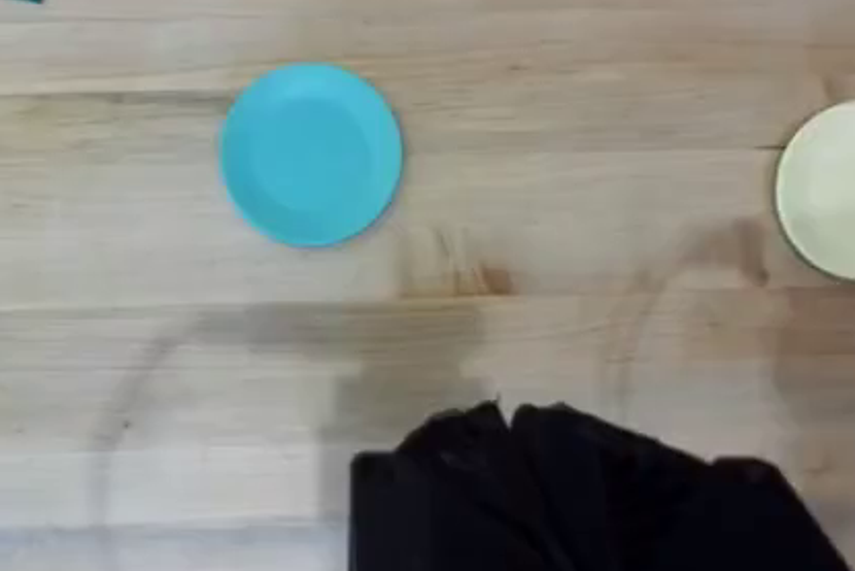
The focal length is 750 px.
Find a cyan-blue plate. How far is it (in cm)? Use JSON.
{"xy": [312, 132], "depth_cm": 47.6}
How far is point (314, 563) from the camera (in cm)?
47.8
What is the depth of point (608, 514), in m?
0.154
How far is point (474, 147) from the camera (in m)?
0.482
